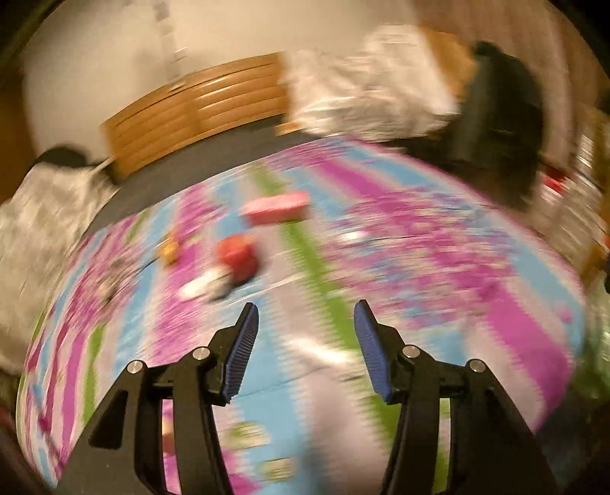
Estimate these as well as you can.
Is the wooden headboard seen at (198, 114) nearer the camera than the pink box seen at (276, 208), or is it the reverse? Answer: the pink box
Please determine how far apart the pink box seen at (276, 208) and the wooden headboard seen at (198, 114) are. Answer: 144.8 cm
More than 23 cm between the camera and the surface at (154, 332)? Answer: yes
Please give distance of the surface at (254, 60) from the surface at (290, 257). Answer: 170.5 cm
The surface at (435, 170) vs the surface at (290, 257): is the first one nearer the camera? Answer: no
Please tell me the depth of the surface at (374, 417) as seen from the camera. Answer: 18.0 cm
